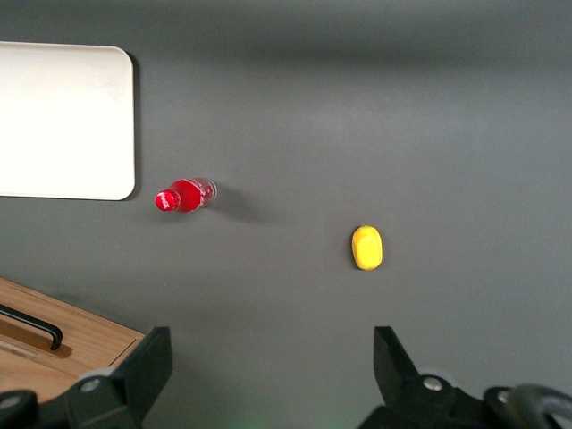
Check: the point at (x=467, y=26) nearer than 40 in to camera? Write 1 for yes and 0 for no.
1
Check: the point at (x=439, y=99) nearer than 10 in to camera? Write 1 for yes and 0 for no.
0
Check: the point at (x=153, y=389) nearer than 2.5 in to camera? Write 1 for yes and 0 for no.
0
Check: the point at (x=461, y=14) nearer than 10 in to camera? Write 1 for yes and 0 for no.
0
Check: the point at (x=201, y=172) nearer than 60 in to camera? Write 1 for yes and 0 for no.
1
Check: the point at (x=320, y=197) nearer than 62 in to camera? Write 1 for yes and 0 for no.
1
